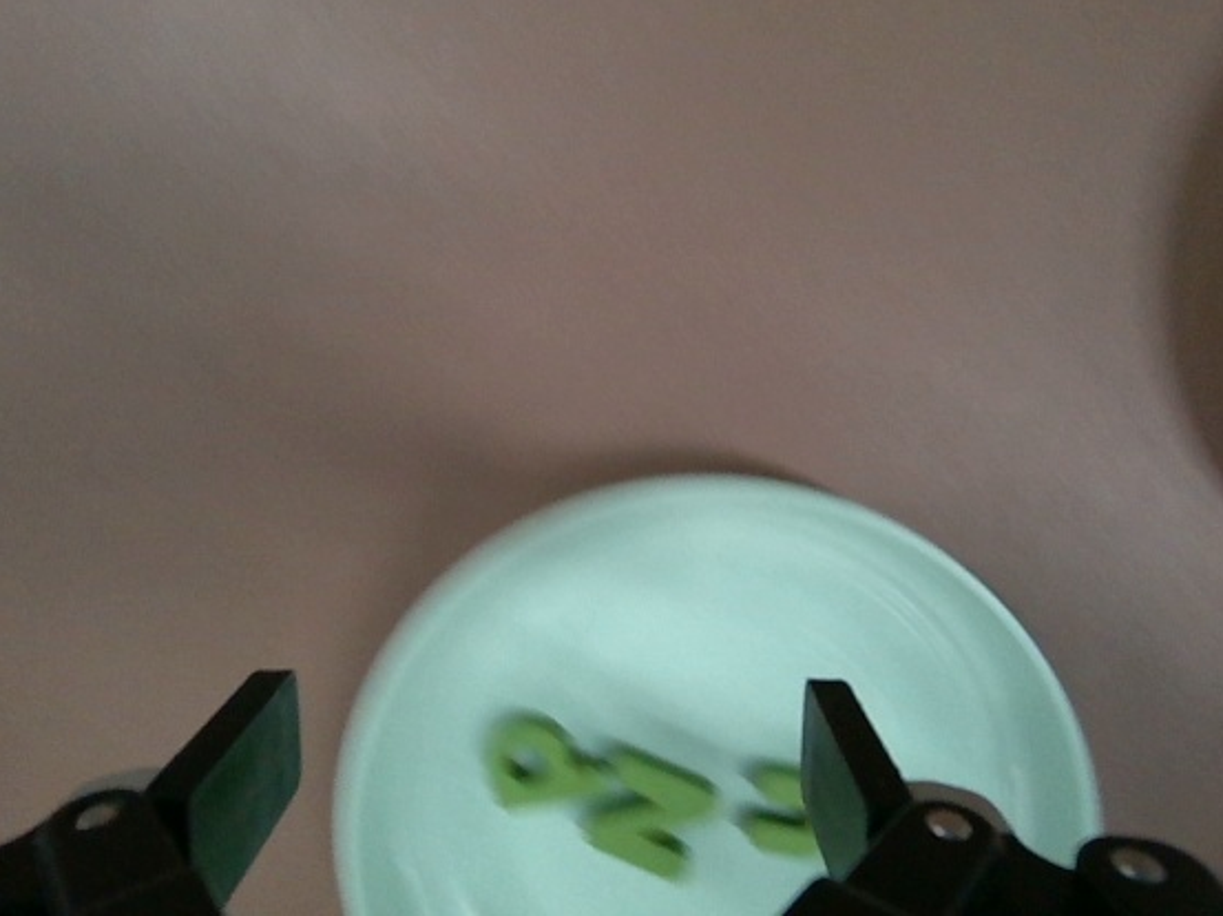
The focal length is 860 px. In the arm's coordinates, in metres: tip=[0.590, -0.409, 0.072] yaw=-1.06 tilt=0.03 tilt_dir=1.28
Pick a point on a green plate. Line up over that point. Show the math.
Green plate: at (655, 618)
Going straight down, the gripper lands at: (574, 606)
Gap right in the picture ≈ 0.021 m
Gap up in the picture ≈ -0.003 m
Picture right, in the arm's axes = (cos(yaw), sin(yaw)) = (cos(-1.06), sin(-1.06)) = (0.489, -0.872)
Picture up, in the arm's axes = (-sin(yaw), cos(yaw)) = (0.872, 0.489)
Move = gap right × picture right + gap up × picture up = 0.021 × (0.489, -0.872) + (-0.003) × (0.872, 0.489) = (0.008, -0.020) m
Target = tip + move = (0.590, -0.409) + (0.008, -0.020) = (0.598, -0.429) m
Distance to move = √(0.008² + (-0.020)²) = 0.022 m
Already lined up (within 0.02 m)? 0.022 ≥ 0.02, so no
